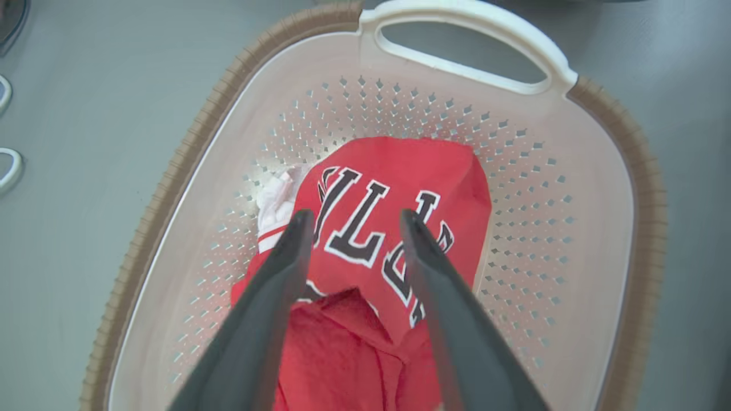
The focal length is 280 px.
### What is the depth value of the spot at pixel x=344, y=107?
8.8 inches.

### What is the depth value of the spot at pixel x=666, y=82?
11.4 inches.

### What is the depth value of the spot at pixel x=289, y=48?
6.2 inches.

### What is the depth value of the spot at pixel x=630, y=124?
4.9 inches.

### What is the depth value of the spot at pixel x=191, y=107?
13.0 inches.

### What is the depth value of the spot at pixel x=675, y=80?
11.3 inches.

